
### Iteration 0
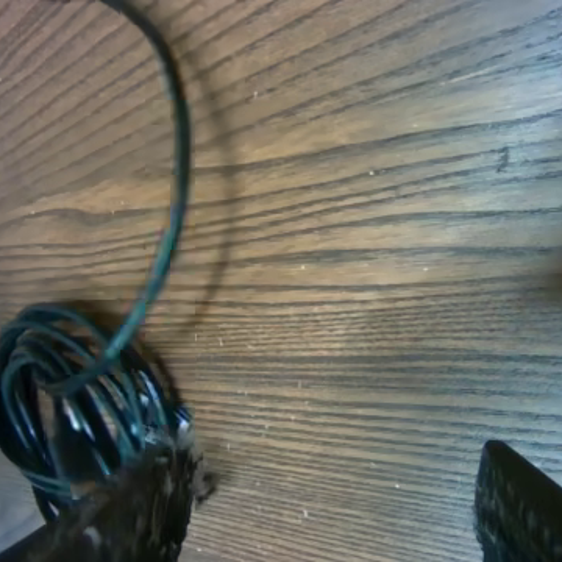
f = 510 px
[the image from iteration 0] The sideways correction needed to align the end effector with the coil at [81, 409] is 11.1 cm to the left.

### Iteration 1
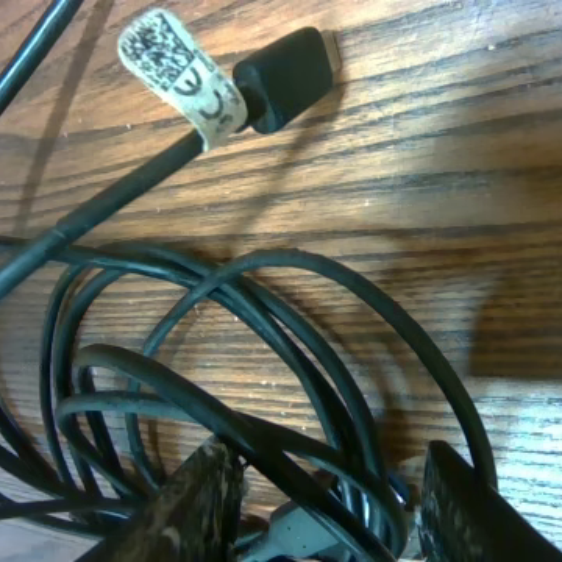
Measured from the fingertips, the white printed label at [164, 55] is 7.5 cm away.

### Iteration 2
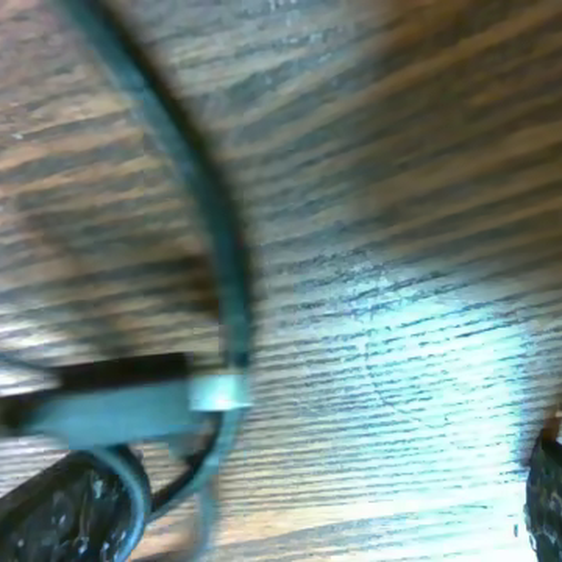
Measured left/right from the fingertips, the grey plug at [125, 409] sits 3.9 cm to the left.
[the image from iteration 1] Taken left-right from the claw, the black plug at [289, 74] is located 0.9 cm to the left.
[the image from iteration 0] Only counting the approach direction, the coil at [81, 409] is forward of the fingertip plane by 10.0 cm.
